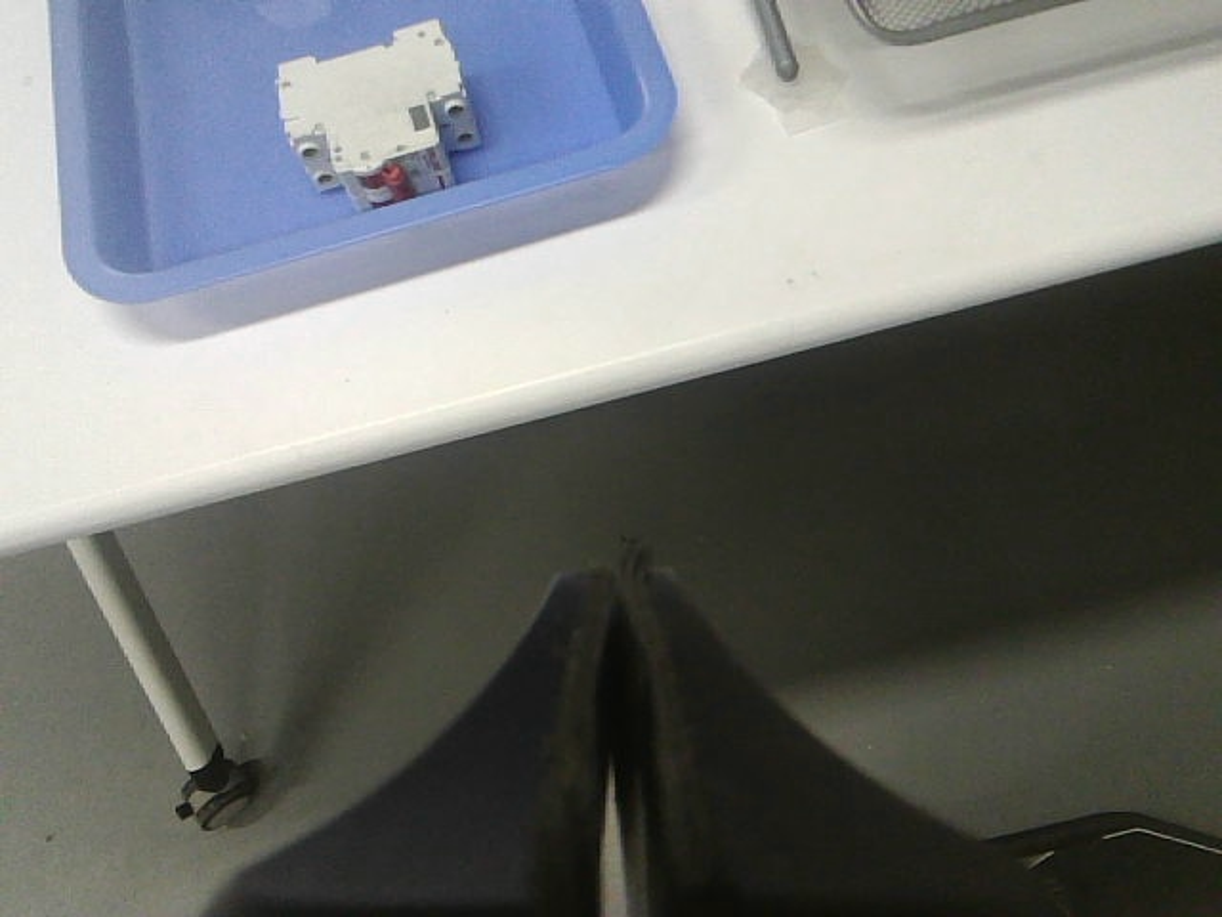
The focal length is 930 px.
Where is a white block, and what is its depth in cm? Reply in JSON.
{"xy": [373, 125], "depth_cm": 38.2}
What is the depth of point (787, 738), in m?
0.079
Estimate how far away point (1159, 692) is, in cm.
104.2
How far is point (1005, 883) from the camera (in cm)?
5.9
